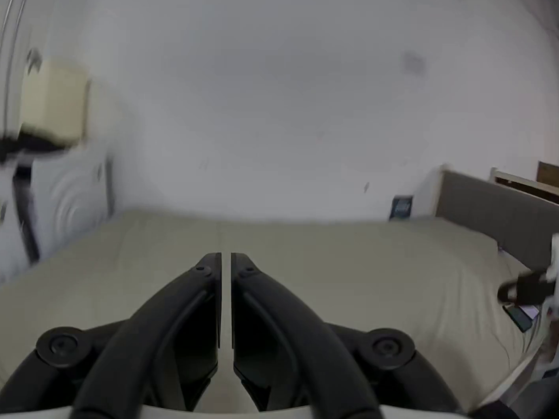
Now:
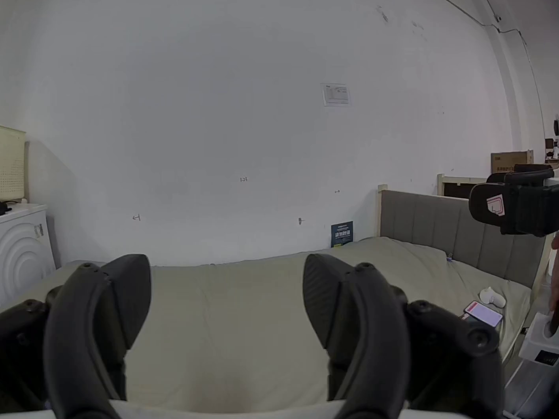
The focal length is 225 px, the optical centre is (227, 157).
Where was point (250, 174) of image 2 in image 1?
[326, 132]
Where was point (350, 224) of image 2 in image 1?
[410, 199]
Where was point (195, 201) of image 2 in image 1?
[267, 153]
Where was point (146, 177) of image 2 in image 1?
[219, 124]
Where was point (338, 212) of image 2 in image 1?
[402, 184]
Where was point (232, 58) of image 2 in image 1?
[314, 12]
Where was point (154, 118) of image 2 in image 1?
[231, 64]
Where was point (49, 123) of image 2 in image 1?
[113, 65]
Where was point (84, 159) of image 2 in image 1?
[151, 101]
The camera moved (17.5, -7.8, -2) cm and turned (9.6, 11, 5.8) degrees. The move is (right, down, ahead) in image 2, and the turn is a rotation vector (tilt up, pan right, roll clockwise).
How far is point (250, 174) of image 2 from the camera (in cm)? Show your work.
In image 1: (326, 132)
Lens distortion: too large to triangulate
Depth by eye ≈ 129.1 cm
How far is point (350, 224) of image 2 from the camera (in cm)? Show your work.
In image 1: (410, 199)
Lens distortion: too large to triangulate
Depth by eye ≈ 132.6 cm
